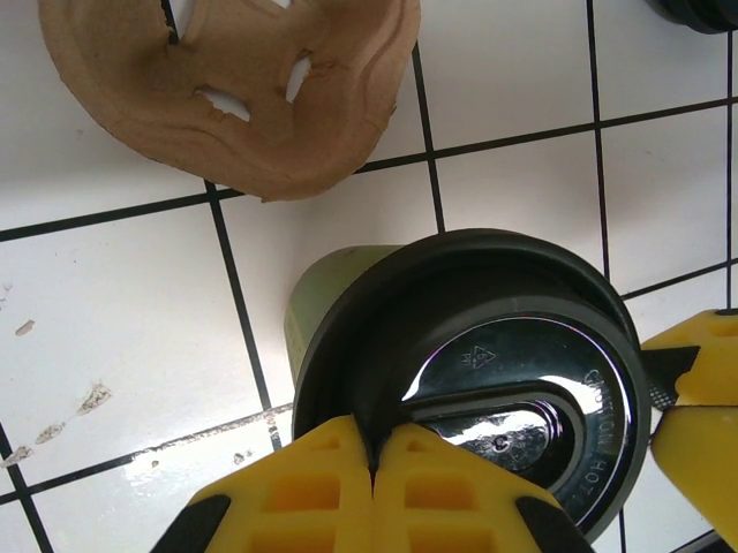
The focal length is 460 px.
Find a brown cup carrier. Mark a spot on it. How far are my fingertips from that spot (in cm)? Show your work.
Where the fingertips would meet: at (373, 445), depth ~ 9.4 cm
Brown cup carrier: at (140, 83), depth ~ 15.4 cm
Forward = object depth - fingertip depth = 15.4 - 9.4 = 6.0 cm
Right of the fingertips ~ -7.8 cm
Down from the fingertips ~ -10.1 cm
Distance = sqrt(forward**2 + right**2 + down**2) = sqrt(6.0**2 + (-7.8)**2 + (-10.1)**2) = 14.1 cm
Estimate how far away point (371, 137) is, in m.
0.158
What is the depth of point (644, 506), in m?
0.304
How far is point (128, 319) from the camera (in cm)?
18.3
